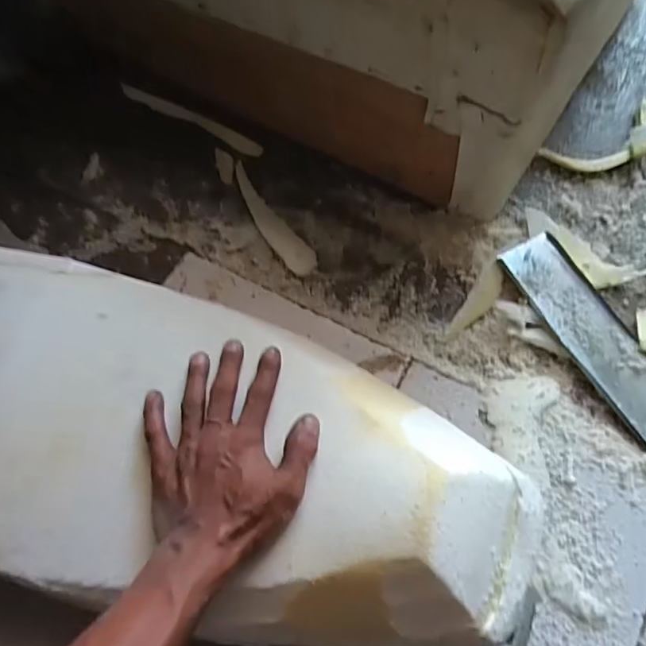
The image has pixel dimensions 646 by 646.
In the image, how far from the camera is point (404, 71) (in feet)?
1.671

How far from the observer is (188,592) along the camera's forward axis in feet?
1.034

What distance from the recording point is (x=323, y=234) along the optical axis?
642mm

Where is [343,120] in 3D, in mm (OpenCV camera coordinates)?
(26, -235, 619)

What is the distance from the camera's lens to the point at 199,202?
683mm

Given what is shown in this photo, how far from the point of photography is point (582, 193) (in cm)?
63.3

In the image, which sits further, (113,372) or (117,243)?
(117,243)

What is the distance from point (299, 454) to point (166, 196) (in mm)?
439

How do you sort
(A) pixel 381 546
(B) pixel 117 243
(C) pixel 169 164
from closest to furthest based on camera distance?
1. (A) pixel 381 546
2. (B) pixel 117 243
3. (C) pixel 169 164

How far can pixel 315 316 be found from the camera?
0.590 metres

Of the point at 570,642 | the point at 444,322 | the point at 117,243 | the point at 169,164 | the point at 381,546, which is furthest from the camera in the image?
the point at 169,164

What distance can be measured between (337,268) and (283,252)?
0.069 m

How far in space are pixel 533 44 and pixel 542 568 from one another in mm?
447

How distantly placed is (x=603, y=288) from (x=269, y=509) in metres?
0.448

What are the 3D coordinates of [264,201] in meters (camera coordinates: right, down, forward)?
(-0.071, -0.151, 0.669)

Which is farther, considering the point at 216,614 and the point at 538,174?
the point at 538,174

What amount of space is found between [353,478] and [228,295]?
0.299m

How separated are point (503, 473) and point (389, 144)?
0.390 meters

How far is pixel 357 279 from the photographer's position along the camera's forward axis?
61.6 cm

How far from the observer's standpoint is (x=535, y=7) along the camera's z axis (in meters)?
0.393

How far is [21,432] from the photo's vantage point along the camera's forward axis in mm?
431

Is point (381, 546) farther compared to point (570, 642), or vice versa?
point (570, 642)

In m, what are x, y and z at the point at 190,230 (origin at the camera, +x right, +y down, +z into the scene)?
(-0.162, -0.112, 0.662)
